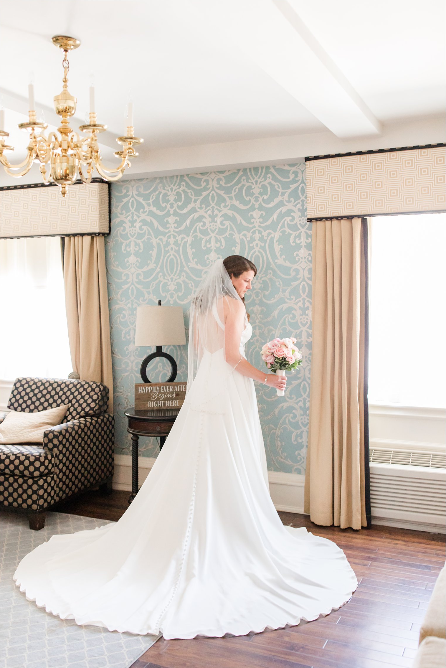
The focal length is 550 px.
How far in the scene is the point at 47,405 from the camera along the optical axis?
4.59 metres

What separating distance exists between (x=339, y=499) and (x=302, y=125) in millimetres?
2625

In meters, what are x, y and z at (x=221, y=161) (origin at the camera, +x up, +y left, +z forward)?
(1.31, 0.01, 4.18)

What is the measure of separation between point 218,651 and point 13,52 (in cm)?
293

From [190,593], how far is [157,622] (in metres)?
0.22

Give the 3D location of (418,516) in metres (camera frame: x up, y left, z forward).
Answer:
(-1.27, -1.36, 3.81)

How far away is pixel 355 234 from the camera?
3.85 metres

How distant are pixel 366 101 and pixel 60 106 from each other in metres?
1.82

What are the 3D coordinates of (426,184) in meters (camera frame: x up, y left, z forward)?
(0.99, -1.35, 3.64)

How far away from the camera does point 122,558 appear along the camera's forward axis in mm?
2966

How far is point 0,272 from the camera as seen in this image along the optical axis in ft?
17.7

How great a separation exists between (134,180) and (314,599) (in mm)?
3477

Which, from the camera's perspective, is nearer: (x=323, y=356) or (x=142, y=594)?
(x=142, y=594)

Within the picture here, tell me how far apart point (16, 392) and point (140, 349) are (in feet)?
3.79

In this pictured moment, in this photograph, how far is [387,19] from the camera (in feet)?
7.56

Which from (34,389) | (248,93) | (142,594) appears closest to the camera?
(142,594)

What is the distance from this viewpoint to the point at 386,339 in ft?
13.5

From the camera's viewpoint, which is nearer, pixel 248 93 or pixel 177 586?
pixel 177 586

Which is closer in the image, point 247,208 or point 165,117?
point 165,117

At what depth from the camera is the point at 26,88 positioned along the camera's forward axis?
3151 millimetres

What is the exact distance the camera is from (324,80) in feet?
8.87

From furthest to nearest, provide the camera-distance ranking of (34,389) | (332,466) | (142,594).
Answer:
(34,389) > (332,466) > (142,594)

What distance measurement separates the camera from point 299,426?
163 inches
